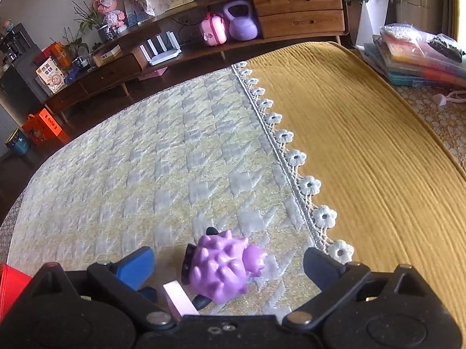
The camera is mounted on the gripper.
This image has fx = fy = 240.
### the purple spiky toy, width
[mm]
41

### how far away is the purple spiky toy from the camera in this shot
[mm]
148

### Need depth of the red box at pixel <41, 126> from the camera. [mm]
1679

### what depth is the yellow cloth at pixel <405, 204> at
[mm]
169

